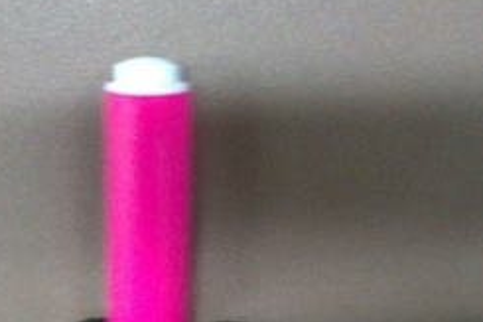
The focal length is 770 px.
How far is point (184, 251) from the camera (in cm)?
14.6
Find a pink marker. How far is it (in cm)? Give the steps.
Pixel: (146, 93)
Endpoints: (109, 302), (188, 302)
Apparent size = 188 - 109 = 79 px
True size ≈ 1.5 cm
Depth = focal length × true size / apparent size = 770 × 1.5 / 79 = 14.6 cm
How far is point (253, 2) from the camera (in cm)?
14.8
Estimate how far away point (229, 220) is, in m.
0.152
